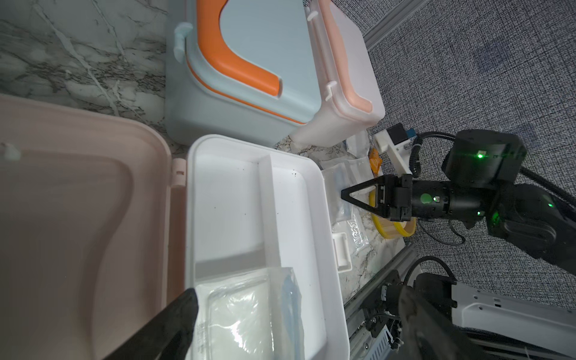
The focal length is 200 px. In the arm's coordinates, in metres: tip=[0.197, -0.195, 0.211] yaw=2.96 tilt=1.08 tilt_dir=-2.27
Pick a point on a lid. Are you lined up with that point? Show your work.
Lid: pixel (249, 50)
Going straight down, the gripper lands at: (217, 288)
Gap right in the picture: about -0.018 m (measured parallel to the ground, though from here the point appears right of the landing spot)
Gap up in the picture: about 0.188 m
Picture right, in the arm's axes = (cos(yaw), sin(yaw)) = (cos(2.96), sin(2.96)) = (-0.984, 0.181)
Picture up, in the arm's axes = (-sin(yaw), cos(yaw)) = (-0.181, -0.984)
Move = gap right * picture right + gap up * picture up = -0.018 * (-0.984, 0.181) + 0.188 * (-0.181, -0.984) = (-0.016, -0.188) m
New position = tip + move = (0.197, -0.195) + (-0.016, -0.188) = (0.181, -0.383) m
Length of the move = sqrt((-0.016)^2 + (-0.188)^2) = 0.189 m
Lined up (within 0.02 m)? 0.189 >= 0.02, so no
